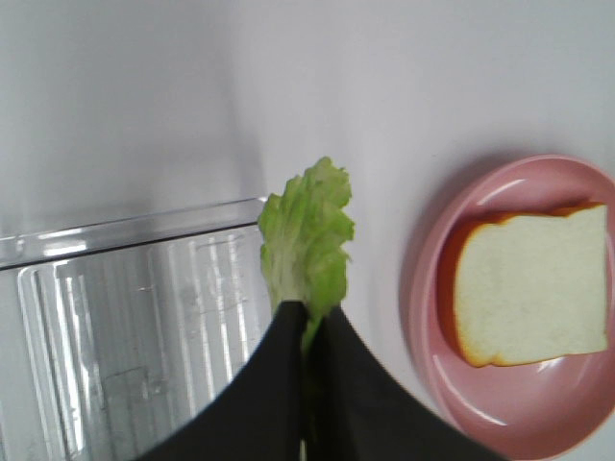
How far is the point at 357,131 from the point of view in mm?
301

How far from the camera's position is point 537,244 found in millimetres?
323

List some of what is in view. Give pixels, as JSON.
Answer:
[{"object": "lettuce", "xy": [308, 230]}]

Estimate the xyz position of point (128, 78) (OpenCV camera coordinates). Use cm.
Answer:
(-9.3, -6.9, 25.2)

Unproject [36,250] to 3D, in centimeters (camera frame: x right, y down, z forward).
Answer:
(-13.5, 2.1, 24.0)

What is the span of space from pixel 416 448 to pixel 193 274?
0.22 meters

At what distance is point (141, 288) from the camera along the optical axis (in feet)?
0.85

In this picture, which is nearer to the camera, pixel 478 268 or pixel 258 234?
pixel 258 234

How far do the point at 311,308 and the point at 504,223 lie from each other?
244mm

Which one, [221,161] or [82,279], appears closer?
[82,279]

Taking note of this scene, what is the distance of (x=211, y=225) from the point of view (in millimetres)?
270

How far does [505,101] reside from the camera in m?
0.34

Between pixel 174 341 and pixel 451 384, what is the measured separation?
186 millimetres

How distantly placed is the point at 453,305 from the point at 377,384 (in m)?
0.24

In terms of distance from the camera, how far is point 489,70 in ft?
1.10

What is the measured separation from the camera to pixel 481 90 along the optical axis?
33.3cm

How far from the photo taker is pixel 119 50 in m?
0.25

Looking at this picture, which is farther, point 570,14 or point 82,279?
point 570,14
